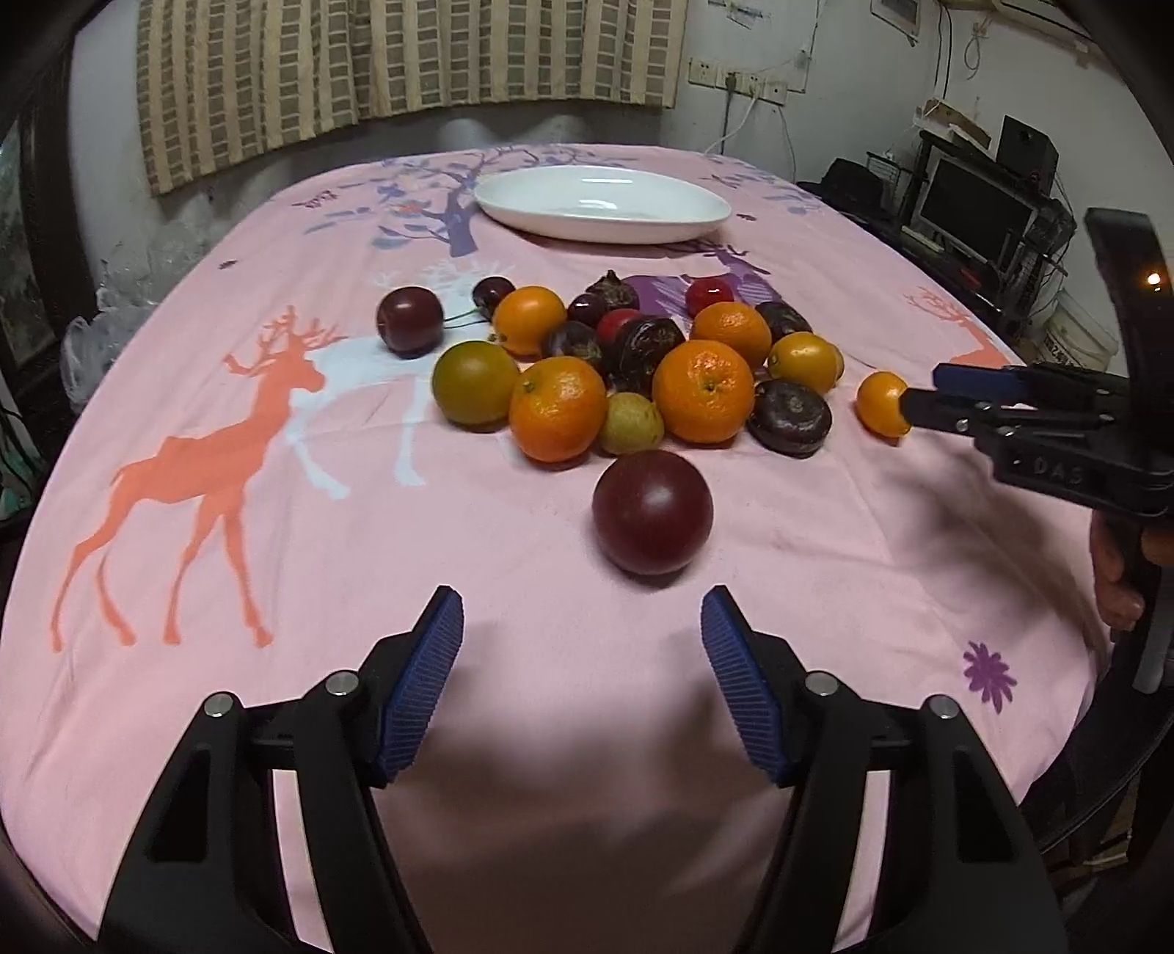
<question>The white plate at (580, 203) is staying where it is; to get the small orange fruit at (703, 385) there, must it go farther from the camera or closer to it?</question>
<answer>Farther</answer>
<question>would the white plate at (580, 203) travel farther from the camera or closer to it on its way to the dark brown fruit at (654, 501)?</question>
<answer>Closer</answer>
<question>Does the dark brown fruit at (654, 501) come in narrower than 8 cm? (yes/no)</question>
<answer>Yes</answer>
